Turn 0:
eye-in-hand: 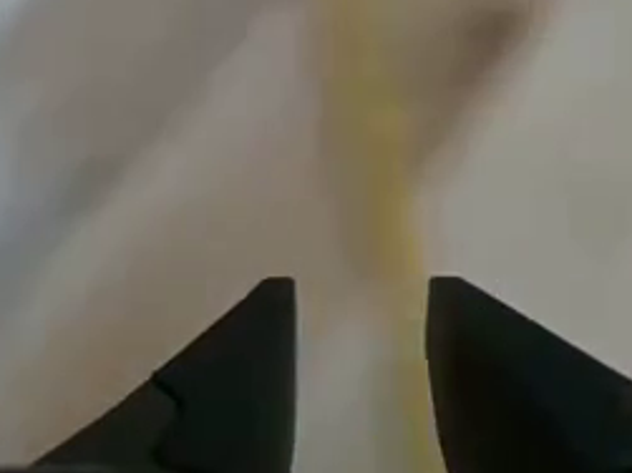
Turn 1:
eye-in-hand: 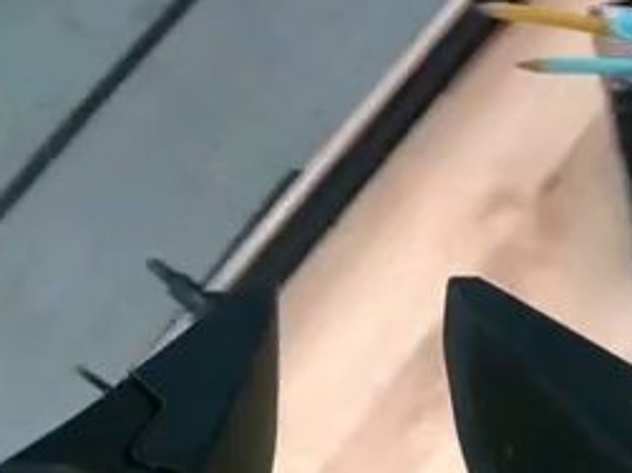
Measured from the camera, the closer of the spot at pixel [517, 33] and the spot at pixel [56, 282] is the spot at pixel [517, 33].
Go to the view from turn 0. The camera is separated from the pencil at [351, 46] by 15.8 cm.
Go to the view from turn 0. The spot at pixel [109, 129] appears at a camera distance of 14.2 cm.
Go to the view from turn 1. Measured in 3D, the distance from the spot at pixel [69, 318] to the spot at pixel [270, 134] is 58.3 cm.
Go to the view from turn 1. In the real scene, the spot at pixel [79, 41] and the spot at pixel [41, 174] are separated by 42.8 cm, point to point.
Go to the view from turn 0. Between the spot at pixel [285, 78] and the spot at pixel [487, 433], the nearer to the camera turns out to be the spot at pixel [487, 433].
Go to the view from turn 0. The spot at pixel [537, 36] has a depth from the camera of 17.2 cm.
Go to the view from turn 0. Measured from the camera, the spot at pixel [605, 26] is 17.8 cm away.
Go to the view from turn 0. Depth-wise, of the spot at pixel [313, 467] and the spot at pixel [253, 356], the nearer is the spot at pixel [253, 356].
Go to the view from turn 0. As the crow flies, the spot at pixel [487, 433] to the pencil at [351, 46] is 9.4 cm.
